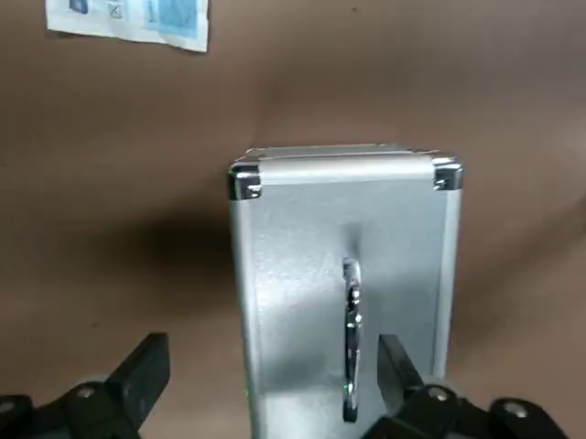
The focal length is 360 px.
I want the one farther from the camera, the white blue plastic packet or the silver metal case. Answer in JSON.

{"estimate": "white blue plastic packet"}

